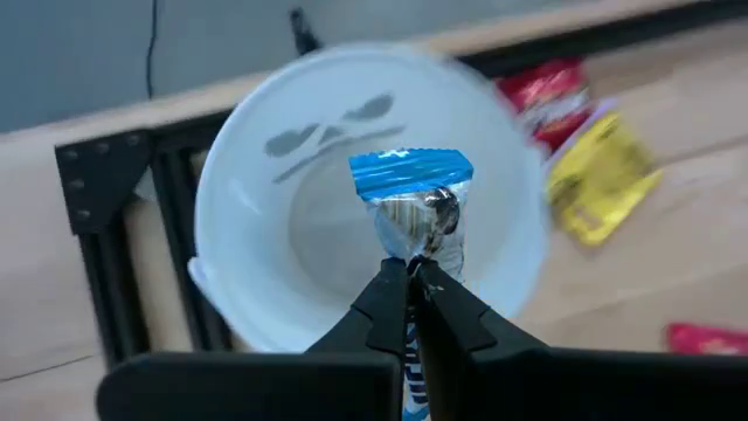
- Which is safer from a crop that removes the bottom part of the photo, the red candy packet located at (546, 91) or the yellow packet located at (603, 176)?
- The red candy packet.
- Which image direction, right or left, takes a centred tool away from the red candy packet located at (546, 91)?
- Left.
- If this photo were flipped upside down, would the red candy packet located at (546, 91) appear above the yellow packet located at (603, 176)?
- No.
